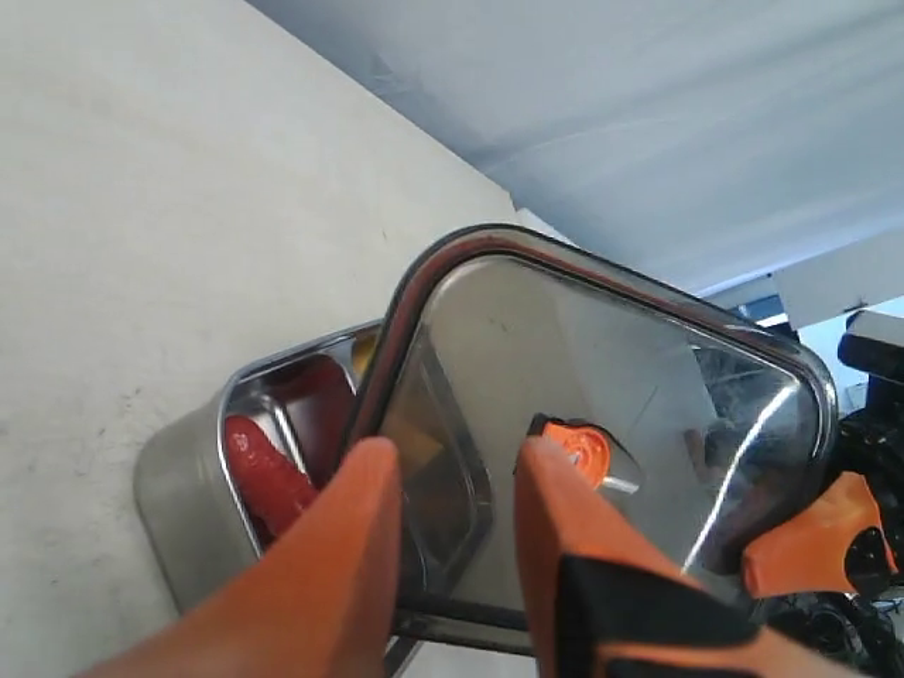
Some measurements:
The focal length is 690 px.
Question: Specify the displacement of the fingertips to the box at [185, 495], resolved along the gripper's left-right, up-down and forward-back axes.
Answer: That's 0.11 m to the left, 0.09 m down and 0.13 m forward.

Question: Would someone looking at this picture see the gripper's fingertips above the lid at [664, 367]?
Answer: No.

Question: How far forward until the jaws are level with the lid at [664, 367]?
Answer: 0.11 m from the fingertips.

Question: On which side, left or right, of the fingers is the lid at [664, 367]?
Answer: right

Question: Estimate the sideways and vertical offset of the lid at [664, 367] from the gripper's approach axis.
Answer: The in-plane displacement from the gripper axis to the lid at [664, 367] amounts to 0.07 m to the right and 0.03 m down.

